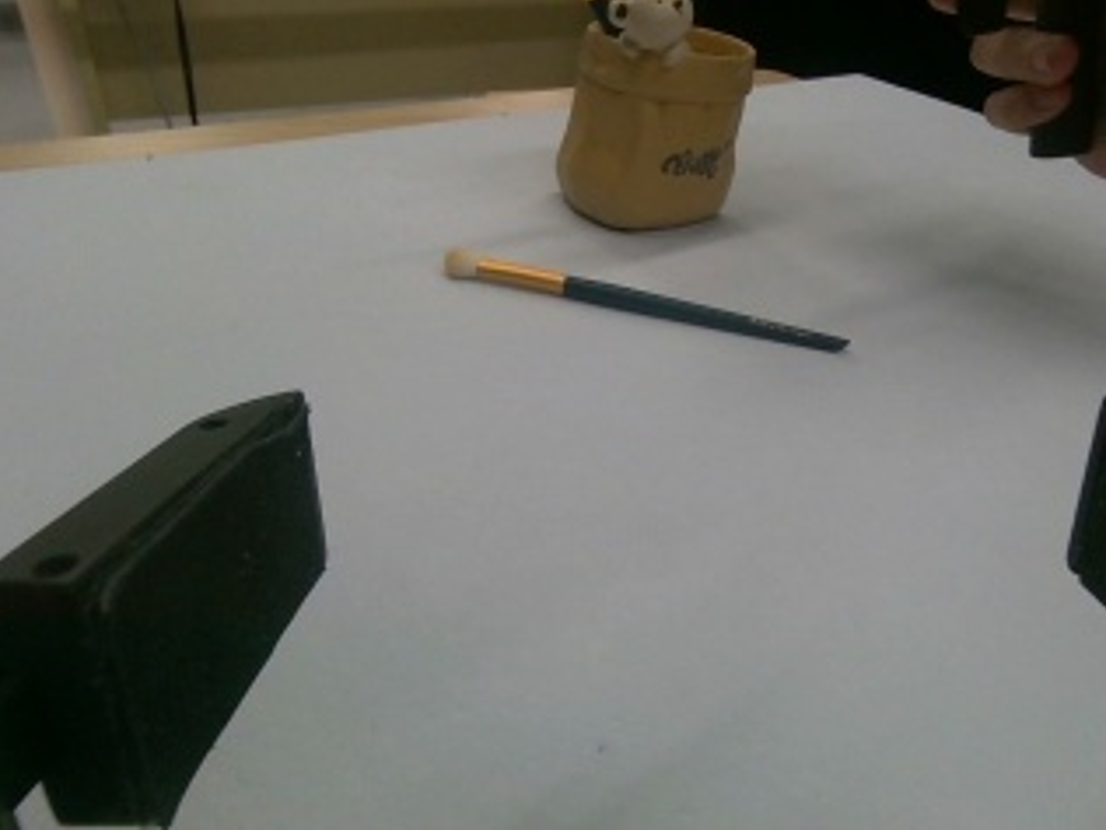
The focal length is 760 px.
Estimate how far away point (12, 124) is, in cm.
213.7
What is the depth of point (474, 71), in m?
1.74
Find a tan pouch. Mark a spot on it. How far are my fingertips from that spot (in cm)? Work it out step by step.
Where the fingertips would meet: pixel (683, 422), depth ≈ 11.2 cm
Tan pouch: pixel (656, 113), depth ≈ 31.8 cm
Forward = object depth - fingertip depth = 31.8 - 11.2 = 20.6 cm
Right of the fingertips ≈ 0.7 cm
Down from the fingertips ≈ -12.6 cm
Distance = √(forward² + right² + down²) = √(20.6² + 0.7² + (-12.6)²) = 24.2 cm
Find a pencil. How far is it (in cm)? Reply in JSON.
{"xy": [470, 264], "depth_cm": 29.2}
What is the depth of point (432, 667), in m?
0.16
